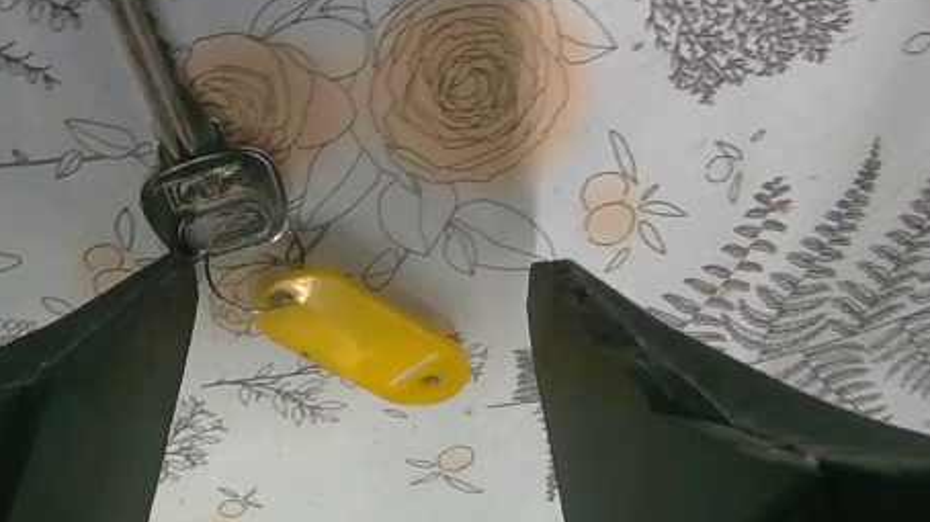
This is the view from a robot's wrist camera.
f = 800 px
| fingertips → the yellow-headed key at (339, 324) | 1.3 centimeters |
